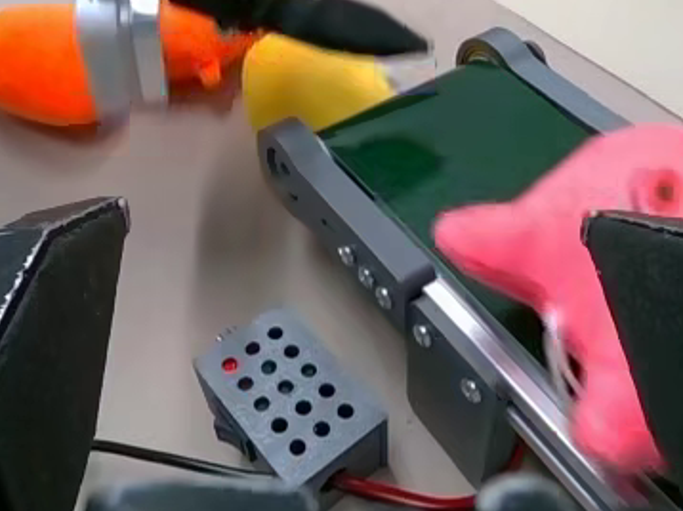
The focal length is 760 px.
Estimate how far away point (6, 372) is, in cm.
6.3
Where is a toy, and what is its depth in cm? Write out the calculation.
Pixel: (306, 82)
Endpoints: (243, 81), (388, 81)
Apparent size = 388 - 243 = 145 px
Real size: about 6.9 cm
Depth = focal length * real size / apparent size = 760 * 6.9 / 145 = 36.2 cm
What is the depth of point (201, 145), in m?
0.376
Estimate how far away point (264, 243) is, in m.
0.328
